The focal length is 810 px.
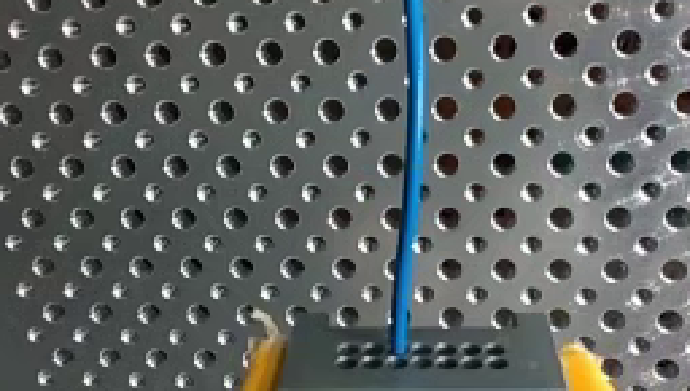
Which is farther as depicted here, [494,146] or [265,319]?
[265,319]

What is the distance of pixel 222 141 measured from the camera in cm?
30.1

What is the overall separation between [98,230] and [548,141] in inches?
6.83

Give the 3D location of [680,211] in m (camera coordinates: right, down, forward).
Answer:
(0.119, 0.006, 0.281)

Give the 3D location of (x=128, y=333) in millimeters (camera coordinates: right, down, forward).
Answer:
(-88, 56, 336)

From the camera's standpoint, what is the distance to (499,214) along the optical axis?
11.60 inches

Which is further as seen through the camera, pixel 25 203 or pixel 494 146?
pixel 25 203

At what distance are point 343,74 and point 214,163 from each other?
5.9 centimetres

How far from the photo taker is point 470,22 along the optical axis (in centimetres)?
27.4

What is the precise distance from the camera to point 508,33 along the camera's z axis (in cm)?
27.0

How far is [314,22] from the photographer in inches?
11.09

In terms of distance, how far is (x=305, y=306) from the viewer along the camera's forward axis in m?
0.315

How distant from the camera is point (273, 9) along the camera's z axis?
28.2 cm

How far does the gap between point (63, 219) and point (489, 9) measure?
7.05 inches

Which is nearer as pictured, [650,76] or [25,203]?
[650,76]

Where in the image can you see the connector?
[427,370]

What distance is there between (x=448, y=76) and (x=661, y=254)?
0.325ft

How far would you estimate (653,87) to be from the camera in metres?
0.266
